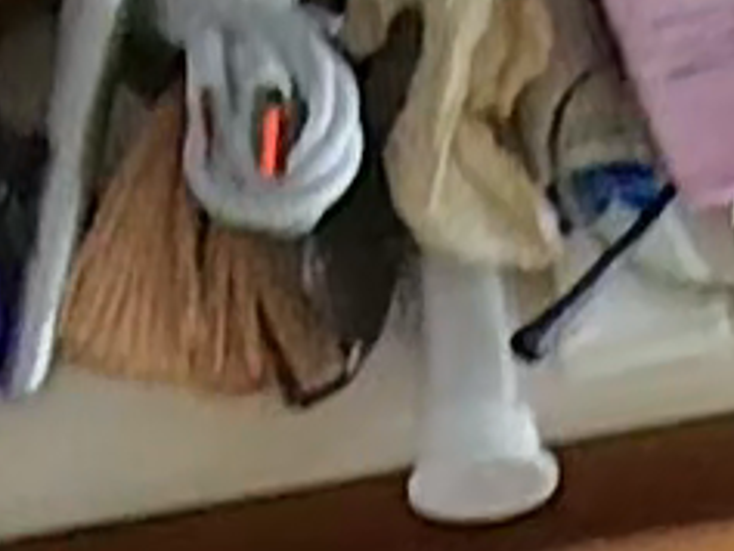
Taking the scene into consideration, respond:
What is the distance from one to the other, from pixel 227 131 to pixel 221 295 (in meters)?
0.042

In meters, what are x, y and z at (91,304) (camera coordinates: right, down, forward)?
(-0.050, 0.005, 0.346)

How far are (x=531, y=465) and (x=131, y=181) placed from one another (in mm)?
90

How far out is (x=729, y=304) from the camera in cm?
34.1

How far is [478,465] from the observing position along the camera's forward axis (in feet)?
1.056

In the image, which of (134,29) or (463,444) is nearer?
(463,444)

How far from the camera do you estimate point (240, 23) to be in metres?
0.334

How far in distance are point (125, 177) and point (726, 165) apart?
0.357ft

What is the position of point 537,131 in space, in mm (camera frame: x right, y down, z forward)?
(31, -26, 347)

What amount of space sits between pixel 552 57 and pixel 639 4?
2.7cm

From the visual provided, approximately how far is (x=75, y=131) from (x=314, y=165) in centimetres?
5.6

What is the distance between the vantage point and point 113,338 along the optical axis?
0.345m

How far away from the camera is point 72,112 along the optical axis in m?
0.348

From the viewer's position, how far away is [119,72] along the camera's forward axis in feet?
1.158

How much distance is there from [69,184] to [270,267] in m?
0.040

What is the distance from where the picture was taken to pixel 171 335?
345 mm

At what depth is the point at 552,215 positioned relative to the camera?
13.15 inches

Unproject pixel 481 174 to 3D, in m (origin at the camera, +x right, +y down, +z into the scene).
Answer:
(0.020, -0.018, 0.338)

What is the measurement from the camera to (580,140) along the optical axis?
348 mm

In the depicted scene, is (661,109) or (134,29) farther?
(134,29)
